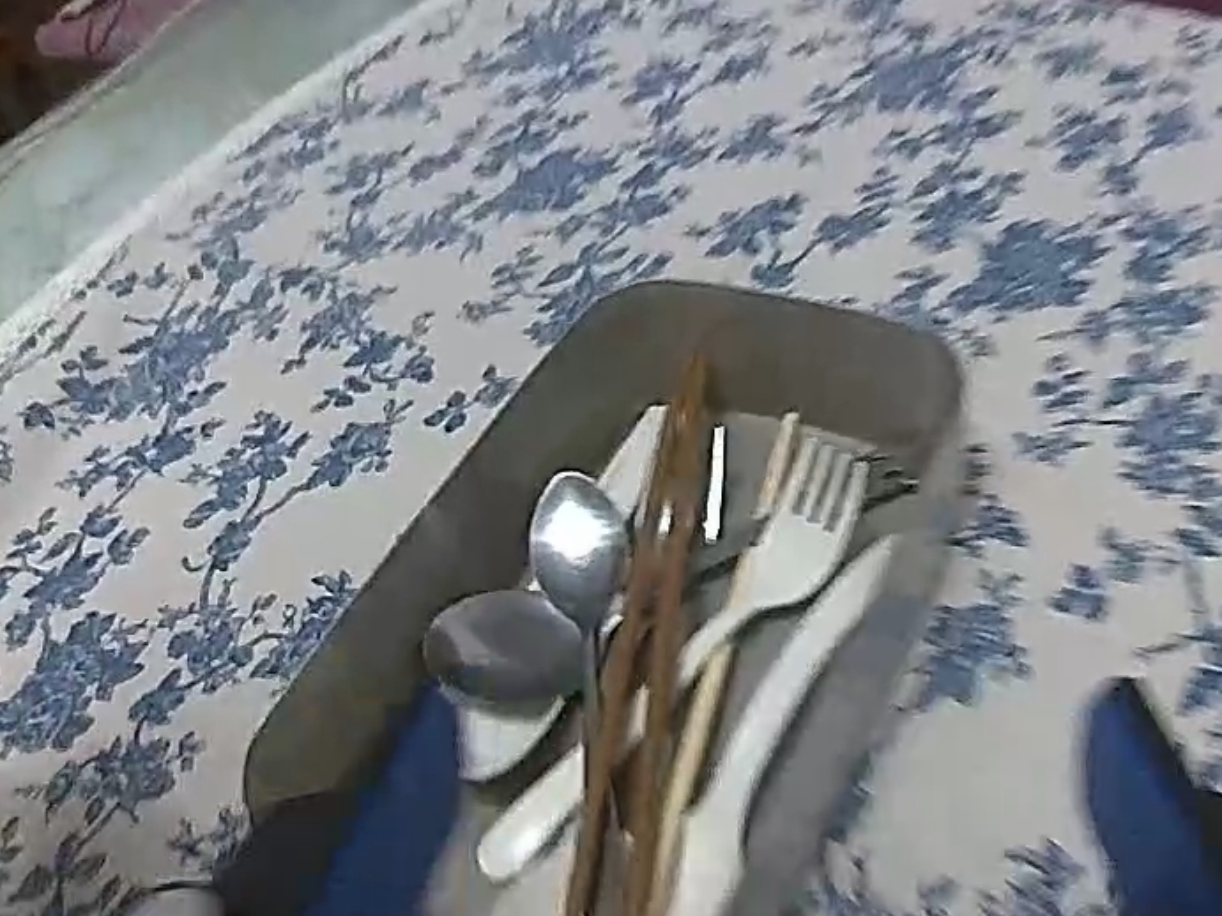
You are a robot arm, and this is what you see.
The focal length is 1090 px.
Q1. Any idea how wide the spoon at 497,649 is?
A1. For the spoon at 497,649, the width is 1.7 in.

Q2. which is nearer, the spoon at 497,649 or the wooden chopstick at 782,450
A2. Of the spoon at 497,649 and the wooden chopstick at 782,450, nearest the camera position is the spoon.

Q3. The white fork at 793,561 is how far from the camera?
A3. The camera depth at the white fork at 793,561 is 11.9 in.

